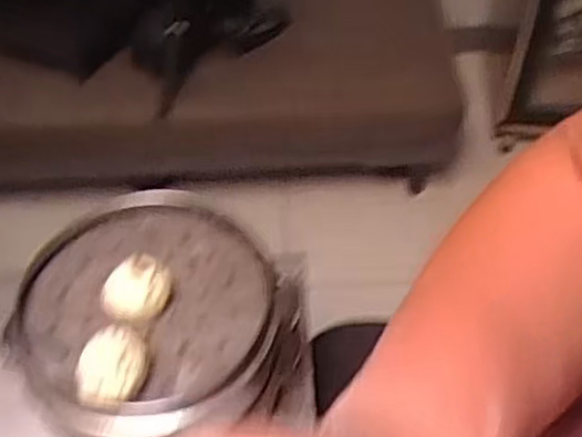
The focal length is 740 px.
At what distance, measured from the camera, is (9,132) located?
1.642 meters

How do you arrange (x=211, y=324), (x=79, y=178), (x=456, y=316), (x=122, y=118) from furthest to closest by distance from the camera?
1. (x=79, y=178)
2. (x=122, y=118)
3. (x=211, y=324)
4. (x=456, y=316)

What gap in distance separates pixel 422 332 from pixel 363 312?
54.04 inches

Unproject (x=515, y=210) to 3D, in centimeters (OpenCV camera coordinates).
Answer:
(9.9, -0.3, 32.6)

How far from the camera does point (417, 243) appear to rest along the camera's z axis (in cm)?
194.6

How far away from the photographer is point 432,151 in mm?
1621

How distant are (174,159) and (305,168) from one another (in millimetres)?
306

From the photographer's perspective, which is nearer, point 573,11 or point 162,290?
point 162,290

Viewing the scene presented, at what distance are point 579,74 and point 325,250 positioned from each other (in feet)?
2.512

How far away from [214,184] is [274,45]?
357 millimetres

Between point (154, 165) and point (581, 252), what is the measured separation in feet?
4.780

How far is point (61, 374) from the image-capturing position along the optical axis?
1.726 feet

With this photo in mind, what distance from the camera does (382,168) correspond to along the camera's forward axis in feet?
5.756

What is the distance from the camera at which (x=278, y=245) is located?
6.123 feet

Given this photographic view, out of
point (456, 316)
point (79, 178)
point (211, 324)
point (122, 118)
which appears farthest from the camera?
point (79, 178)

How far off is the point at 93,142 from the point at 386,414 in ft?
4.699

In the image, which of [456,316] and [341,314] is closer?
[456,316]

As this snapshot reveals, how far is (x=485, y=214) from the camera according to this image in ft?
1.106

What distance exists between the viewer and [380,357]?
0.993 feet

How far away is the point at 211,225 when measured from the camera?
0.589 m

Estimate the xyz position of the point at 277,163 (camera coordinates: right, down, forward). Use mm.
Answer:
(-31, -126, 1676)

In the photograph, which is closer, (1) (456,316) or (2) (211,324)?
(1) (456,316)

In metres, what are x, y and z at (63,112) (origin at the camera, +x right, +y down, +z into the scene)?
(-0.477, -0.223, 1.550)
